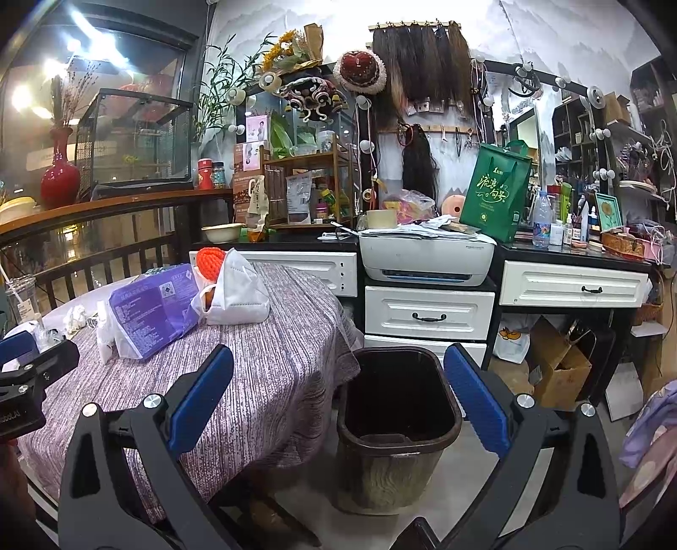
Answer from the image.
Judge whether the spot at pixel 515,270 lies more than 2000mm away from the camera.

nope

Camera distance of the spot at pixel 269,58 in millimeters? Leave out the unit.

987

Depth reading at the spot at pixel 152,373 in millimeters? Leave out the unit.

236

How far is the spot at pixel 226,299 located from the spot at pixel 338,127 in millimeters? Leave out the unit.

1052

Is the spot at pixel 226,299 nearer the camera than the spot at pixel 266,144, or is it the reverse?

spot at pixel 226,299

